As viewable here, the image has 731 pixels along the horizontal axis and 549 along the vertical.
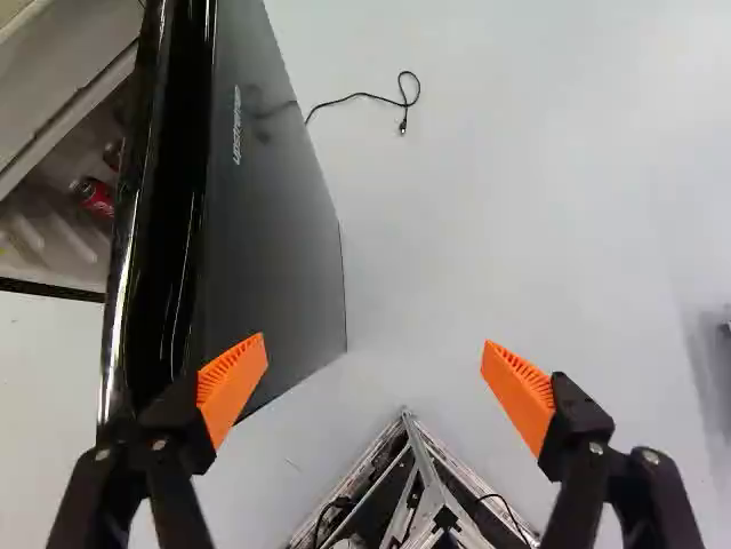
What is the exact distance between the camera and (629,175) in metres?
1.06

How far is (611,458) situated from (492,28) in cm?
167.1

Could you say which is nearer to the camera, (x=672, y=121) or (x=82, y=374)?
(x=82, y=374)

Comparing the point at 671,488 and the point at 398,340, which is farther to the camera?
the point at 398,340

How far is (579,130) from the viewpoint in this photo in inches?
43.07

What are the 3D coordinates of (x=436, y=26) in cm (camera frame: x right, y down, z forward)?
(25.8, -114.0, 117.9)

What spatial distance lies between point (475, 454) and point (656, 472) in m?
0.94

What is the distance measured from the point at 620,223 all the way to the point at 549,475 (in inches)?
50.51

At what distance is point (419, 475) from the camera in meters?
0.46

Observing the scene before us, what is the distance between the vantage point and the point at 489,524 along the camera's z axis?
0.55m

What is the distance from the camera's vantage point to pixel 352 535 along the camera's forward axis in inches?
21.46

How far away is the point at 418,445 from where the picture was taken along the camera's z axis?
1.806 feet

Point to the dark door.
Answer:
[267, 217]

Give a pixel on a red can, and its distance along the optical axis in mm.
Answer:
[94, 197], 462 mm

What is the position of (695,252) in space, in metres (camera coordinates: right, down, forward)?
(1.201, -0.135, 1.008)

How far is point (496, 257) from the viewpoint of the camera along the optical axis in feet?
3.28

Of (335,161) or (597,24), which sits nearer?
(335,161)

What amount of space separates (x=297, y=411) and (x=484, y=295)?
2.433 ft

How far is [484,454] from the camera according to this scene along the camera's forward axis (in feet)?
2.88
